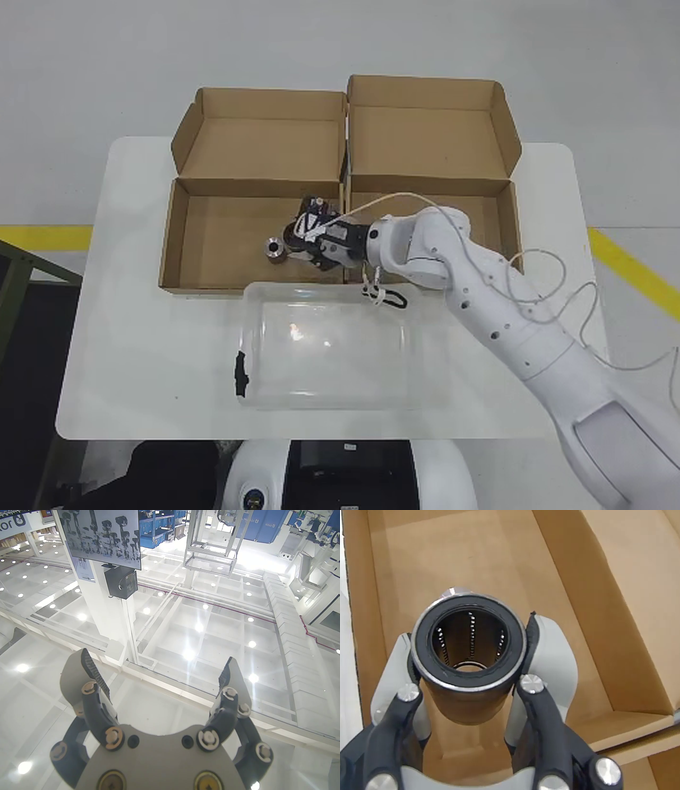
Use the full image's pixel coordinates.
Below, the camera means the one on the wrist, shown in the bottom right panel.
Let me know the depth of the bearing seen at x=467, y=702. 10.5 centimeters
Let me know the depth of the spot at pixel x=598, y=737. 16.9 centimeters
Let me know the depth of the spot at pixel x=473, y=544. 25.5 centimeters
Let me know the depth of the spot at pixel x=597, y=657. 23.7 centimeters
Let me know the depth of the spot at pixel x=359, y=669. 14.8 centimeters
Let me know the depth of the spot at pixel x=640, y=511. 27.2 centimeters
